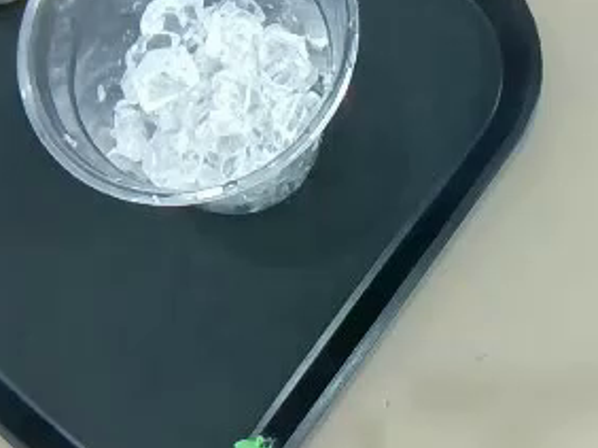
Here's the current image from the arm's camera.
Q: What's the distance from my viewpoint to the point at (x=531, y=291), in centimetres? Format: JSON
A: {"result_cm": 28.0}
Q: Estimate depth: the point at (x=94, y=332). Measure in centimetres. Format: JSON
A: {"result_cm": 28.9}
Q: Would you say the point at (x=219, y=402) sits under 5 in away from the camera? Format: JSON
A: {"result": false}
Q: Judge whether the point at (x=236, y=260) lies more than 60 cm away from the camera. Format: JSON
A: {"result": false}
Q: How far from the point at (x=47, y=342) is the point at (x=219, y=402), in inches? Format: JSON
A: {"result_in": 2.9}
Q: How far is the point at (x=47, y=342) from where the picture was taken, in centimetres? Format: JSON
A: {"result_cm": 29.0}
